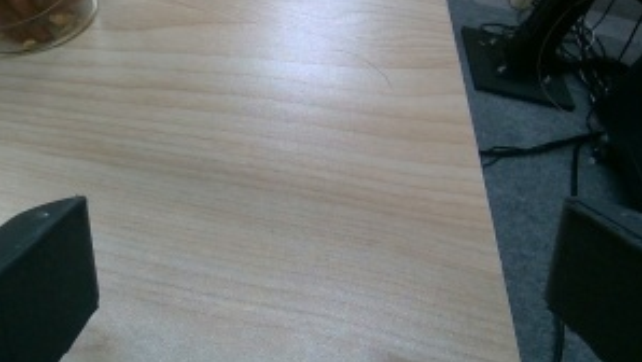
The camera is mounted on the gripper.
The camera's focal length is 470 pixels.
Compared to the point at (466, 339), how much farther from the lens is the point at (143, 110)? -> Around 2.1 centimeters, I think.
Compared to the point at (46, 95), how much farther from the lens is the point at (574, 93)? -> Around 129.4 centimeters, I think.
Compared to the point at (166, 59), how much farther from the lens is the point at (615, 145)? -> Around 104.5 centimeters, I think.
